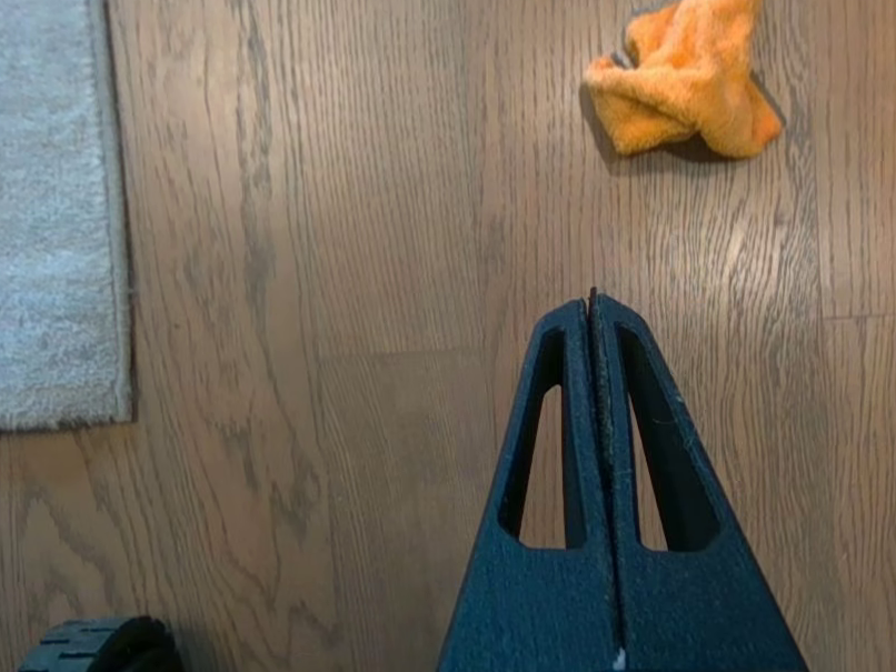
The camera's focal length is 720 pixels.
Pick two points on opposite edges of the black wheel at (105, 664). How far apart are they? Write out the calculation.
Actual size ~ 11.2 cm
Edge pixels: (23, 663), (183, 666)
Size in the image = sqrt((183 - 23)**2 + (666 - 663)**2) = 160 px
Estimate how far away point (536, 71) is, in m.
0.524
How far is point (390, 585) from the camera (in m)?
0.545
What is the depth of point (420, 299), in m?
0.534
